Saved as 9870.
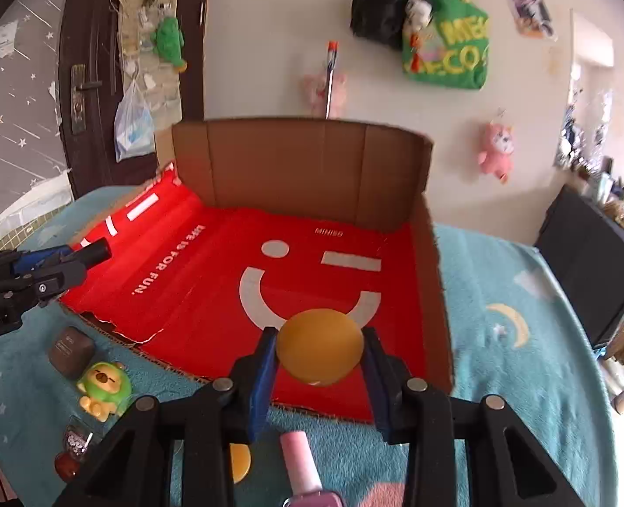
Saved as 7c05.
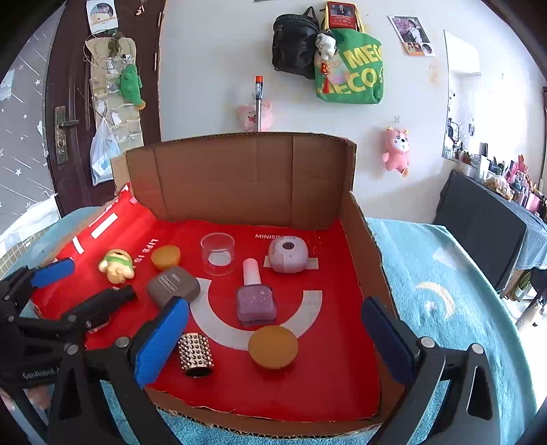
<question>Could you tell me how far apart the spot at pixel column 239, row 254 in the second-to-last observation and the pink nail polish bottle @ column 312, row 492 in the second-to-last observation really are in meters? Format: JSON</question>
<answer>{"estimate_m": 0.247}</answer>
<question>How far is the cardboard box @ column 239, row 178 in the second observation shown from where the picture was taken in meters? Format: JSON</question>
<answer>{"estimate_m": 0.279}</answer>
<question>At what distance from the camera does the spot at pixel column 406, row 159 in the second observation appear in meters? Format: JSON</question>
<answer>{"estimate_m": 0.872}</answer>
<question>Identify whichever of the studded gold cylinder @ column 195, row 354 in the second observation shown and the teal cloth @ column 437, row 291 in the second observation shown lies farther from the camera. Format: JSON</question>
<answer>{"estimate": "teal cloth"}</answer>
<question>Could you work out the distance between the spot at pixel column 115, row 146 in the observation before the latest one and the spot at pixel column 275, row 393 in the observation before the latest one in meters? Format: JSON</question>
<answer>{"estimate_m": 1.041}</answer>
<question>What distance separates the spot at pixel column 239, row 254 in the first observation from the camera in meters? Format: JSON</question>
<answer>{"estimate_m": 0.296}</answer>
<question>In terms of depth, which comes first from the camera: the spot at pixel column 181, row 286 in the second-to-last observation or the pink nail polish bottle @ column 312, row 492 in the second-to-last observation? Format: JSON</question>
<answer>{"estimate": "pink nail polish bottle @ column 312, row 492 in the second-to-last observation"}</answer>
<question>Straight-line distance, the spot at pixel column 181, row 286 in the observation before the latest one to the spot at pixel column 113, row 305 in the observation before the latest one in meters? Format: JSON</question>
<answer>{"estimate_m": 0.082}</answer>
